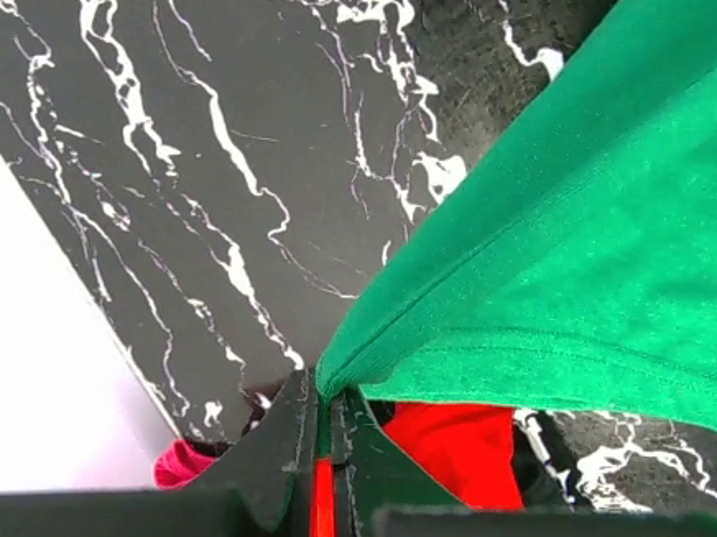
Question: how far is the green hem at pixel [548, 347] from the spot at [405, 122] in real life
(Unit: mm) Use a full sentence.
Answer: As the crow flies, the spot at [405, 122] to the green hem at pixel [548, 347] is 107 mm.

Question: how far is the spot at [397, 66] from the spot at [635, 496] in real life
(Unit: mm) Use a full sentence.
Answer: As the crow flies, the spot at [635, 496] to the spot at [397, 66] is 219 mm.

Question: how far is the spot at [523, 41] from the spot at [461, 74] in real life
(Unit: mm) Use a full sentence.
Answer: As the crow flies, the spot at [461, 74] to the spot at [523, 41] is 25 mm.

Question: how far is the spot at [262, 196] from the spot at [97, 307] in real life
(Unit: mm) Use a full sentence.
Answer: As the crow flies, the spot at [97, 307] to the spot at [262, 196] is 149 mm.

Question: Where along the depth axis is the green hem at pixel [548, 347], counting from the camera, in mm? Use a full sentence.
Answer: Along the camera's viewing axis, the green hem at pixel [548, 347] is 253 mm out.

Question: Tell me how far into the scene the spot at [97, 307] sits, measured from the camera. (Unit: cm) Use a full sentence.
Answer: In this image, the depth of the spot at [97, 307] is roughly 38.4 cm.

